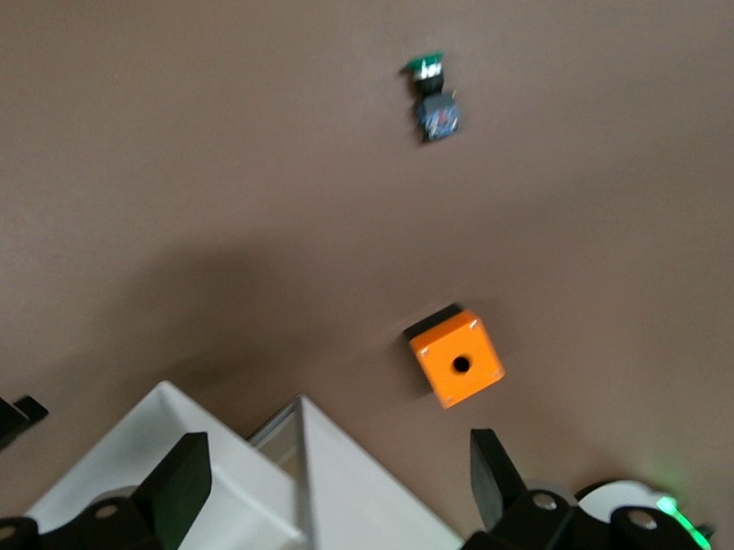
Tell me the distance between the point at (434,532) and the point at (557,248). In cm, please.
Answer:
Best guess: 37.3 centimeters.
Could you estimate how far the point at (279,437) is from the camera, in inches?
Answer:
18.9 inches or so.
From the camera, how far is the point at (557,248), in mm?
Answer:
I'd estimate 525 millimeters.
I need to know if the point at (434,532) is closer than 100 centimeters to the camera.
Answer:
yes
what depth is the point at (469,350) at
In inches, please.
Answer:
Approximately 18.4 inches.
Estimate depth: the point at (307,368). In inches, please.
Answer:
Roughly 20.1 inches from the viewpoint.
